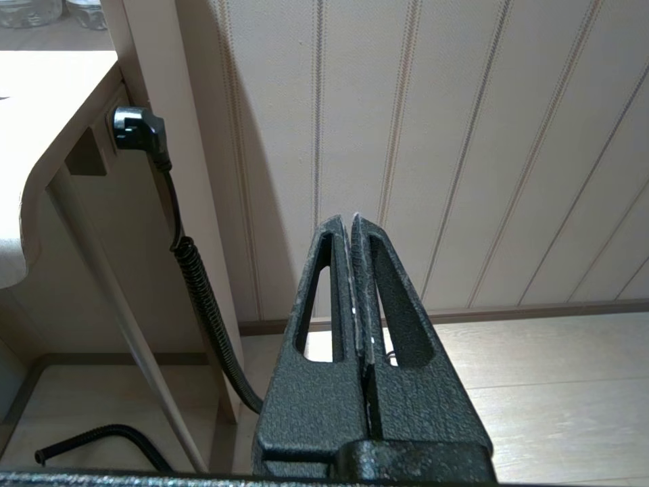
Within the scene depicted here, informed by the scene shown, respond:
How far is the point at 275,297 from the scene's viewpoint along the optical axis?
0.949 m

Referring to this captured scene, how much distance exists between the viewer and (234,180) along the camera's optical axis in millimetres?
706

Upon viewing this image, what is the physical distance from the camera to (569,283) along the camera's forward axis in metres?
1.022

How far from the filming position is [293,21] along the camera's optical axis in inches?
21.22

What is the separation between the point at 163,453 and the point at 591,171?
97.0cm

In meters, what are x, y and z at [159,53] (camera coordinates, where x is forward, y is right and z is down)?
(0.433, -0.166, -0.192)

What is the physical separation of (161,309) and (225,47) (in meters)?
0.598

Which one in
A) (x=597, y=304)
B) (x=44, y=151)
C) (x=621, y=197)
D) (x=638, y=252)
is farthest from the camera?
(x=597, y=304)

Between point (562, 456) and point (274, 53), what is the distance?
2.965ft

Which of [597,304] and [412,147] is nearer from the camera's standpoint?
[412,147]

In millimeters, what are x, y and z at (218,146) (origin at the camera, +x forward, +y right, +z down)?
(655, -160, -146)

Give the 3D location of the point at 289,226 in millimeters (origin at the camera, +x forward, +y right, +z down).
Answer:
(798, -65, -31)

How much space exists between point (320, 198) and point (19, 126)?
51.1 centimetres

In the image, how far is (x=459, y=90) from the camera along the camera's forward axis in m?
0.633

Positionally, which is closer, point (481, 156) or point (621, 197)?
point (481, 156)

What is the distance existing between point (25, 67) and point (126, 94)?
0.077 metres

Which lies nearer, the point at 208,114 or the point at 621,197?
the point at 208,114

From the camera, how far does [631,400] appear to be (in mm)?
948

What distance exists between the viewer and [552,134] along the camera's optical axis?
708 mm

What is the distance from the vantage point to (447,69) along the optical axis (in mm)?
607

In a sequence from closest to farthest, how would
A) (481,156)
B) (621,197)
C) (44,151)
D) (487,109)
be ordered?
(44,151) < (487,109) < (481,156) < (621,197)

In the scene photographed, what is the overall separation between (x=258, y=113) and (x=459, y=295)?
639mm

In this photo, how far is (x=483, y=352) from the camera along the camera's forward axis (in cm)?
101.4
